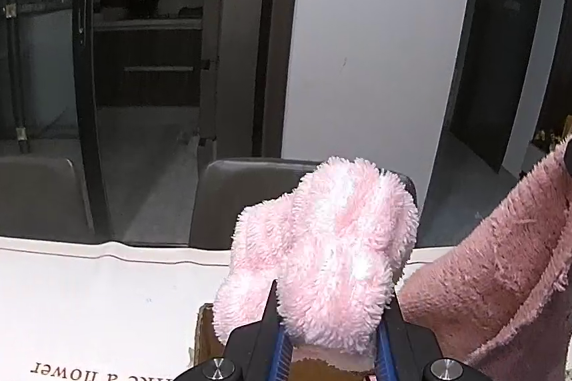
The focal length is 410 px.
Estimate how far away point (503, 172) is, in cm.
280.3
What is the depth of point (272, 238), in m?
0.115
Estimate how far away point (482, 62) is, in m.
3.101
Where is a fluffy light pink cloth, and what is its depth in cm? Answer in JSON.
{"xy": [334, 242], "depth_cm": 9.7}
